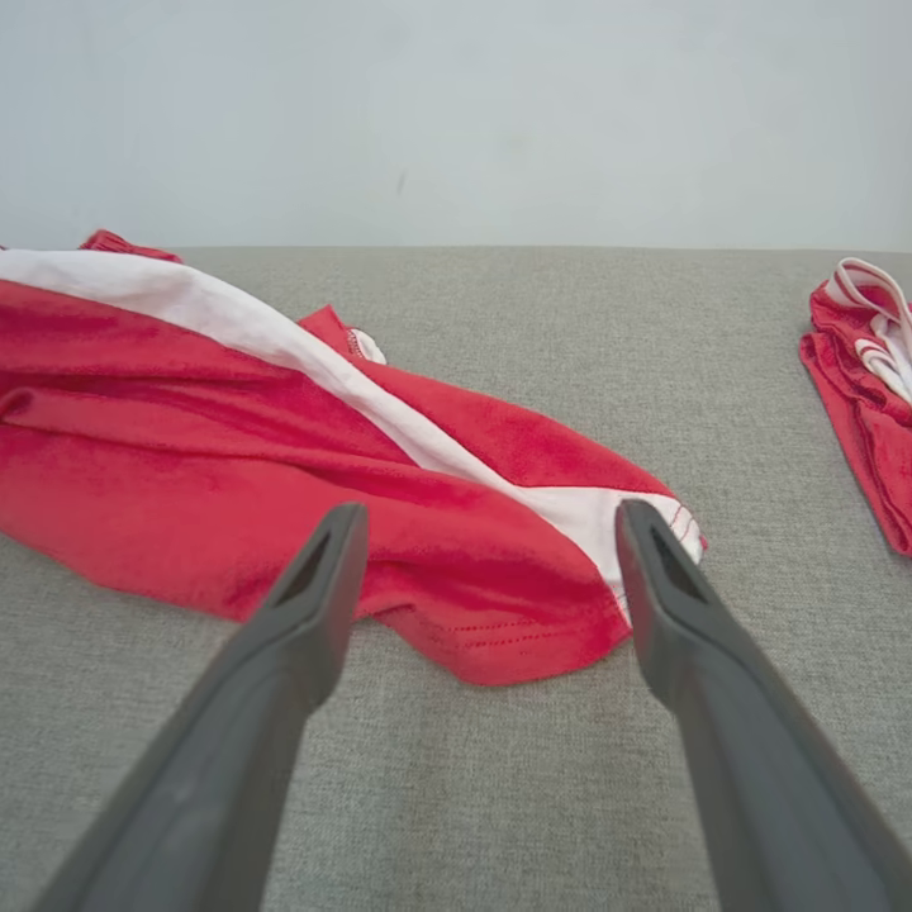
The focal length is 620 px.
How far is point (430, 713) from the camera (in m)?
0.184
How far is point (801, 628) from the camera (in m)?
0.199
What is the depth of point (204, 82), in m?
0.534
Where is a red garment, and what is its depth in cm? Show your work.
Location: (148, 422)
Endpoints: (207, 611), (305, 320)
Span in the image = sqrt((305 - 207)**2 + (611 - 320)**2) = 307 px
Real span ~ 10.6 cm
Distance from the camera = focal length * real span / span in the image = 620 * 10.6 / 307 = 21.4 cm
